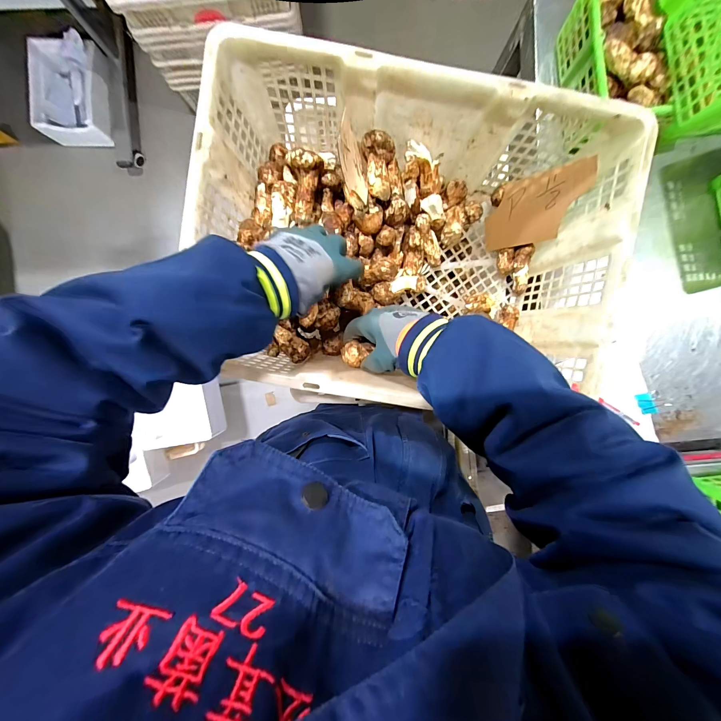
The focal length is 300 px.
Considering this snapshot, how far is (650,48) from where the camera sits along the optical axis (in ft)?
1.34

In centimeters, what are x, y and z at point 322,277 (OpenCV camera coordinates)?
(-3.8, -8.4, 30.7)

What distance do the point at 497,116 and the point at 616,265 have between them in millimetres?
214

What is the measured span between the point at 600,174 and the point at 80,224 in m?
1.90

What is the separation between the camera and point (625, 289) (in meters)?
0.53

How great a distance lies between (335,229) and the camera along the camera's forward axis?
0.40 meters

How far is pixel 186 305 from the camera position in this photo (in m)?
0.22

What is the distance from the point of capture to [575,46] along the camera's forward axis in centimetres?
45.1

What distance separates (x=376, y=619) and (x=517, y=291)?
1.570 feet

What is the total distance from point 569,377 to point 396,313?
0.754ft

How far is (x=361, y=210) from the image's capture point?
15.75 inches

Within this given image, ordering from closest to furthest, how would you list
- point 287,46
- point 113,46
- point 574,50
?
1. point 287,46
2. point 574,50
3. point 113,46

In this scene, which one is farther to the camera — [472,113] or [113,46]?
[113,46]

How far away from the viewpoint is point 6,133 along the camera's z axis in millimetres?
1188

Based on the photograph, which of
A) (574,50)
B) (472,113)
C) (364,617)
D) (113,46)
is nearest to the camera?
(364,617)

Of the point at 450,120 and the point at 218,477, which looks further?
the point at 450,120

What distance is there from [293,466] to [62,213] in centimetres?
187.3

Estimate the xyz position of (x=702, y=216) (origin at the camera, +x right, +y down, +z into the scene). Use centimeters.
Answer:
(58.4, -24.6, 51.7)

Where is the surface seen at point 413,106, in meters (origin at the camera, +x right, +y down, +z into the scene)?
(0.063, -0.298, 0.356)

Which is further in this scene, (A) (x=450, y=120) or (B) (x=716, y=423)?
(B) (x=716, y=423)

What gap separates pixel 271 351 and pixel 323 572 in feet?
1.04

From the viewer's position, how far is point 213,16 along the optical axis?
0.83 metres

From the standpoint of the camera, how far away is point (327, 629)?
0.13 m
